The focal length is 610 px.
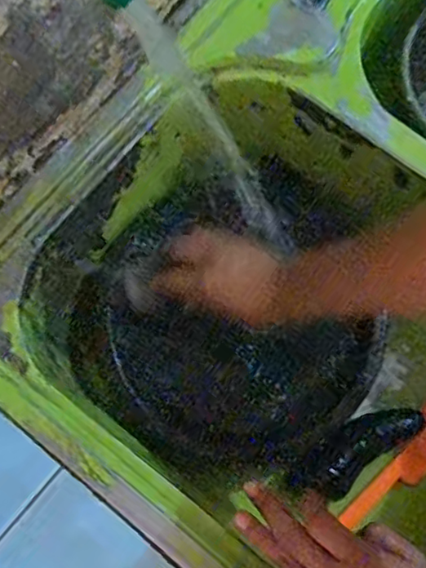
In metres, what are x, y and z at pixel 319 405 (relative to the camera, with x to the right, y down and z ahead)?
(0.104, 0.119, 0.585)

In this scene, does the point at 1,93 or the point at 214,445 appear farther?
the point at 214,445

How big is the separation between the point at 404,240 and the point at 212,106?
216 millimetres

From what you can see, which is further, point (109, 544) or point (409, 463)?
point (409, 463)

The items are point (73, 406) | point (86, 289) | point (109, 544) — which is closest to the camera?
point (109, 544)

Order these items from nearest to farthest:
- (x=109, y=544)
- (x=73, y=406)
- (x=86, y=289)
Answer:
(x=109, y=544) → (x=73, y=406) → (x=86, y=289)

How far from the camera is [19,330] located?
0.48 m

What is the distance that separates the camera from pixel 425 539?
1.763 ft

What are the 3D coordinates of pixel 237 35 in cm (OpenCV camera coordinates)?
(2.2, -21.9, 54.6)

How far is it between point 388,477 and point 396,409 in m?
0.07

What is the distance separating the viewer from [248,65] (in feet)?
1.79

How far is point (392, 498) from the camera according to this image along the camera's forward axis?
556 millimetres

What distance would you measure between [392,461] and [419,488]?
3.4 centimetres

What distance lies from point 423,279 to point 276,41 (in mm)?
256

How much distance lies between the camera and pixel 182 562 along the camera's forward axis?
40.8 cm

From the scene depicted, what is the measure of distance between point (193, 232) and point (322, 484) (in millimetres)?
268

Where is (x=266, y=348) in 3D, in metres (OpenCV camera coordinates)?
(0.053, 0.063, 0.592)

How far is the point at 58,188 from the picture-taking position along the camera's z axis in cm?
52.1

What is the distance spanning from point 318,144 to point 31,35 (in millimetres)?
262

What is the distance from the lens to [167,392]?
0.57m

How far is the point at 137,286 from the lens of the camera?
1.881ft

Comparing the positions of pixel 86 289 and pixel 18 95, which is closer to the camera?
pixel 18 95

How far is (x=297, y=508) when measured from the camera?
1.324ft
